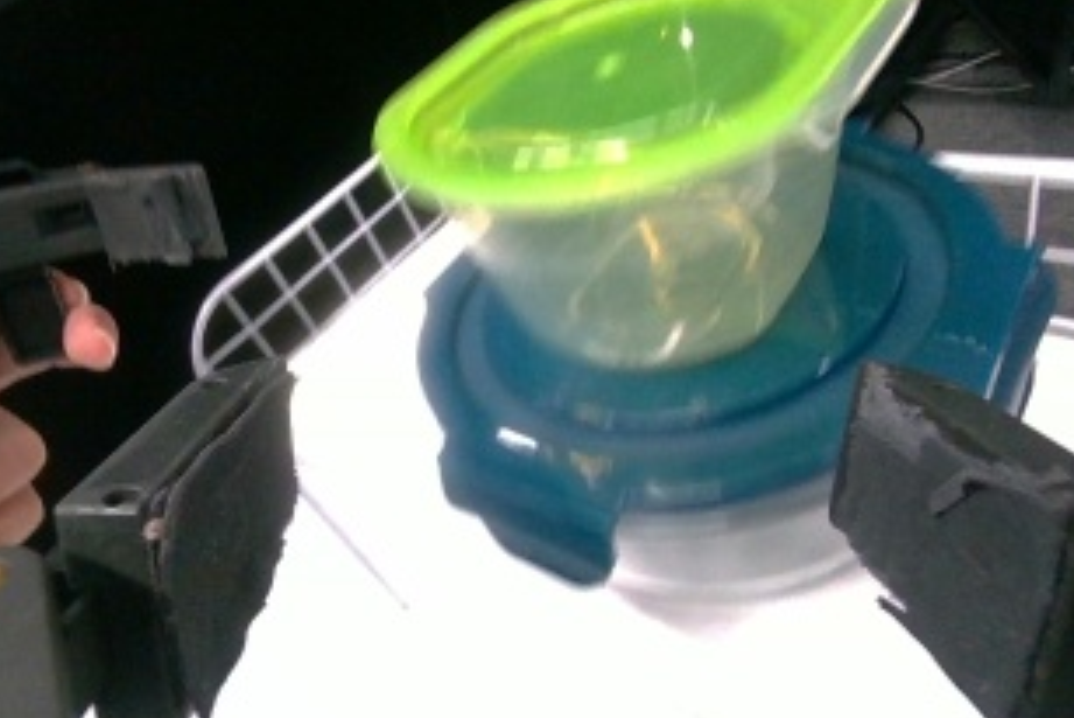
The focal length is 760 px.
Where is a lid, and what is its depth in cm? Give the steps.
Location: (578, 446)
Opposite edges: (445, 446), (1038, 255)
Span in pixels = √((1038 − 445)² + (446 − 255)²) = 623 px
True span ≈ 14.0 cm
Distance = focal length × true span ÷ span in pixels = 760 × 14.0 ÷ 623 = 17.1 cm
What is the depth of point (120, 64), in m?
1.01
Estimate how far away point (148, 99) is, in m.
1.05
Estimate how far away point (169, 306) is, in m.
1.03
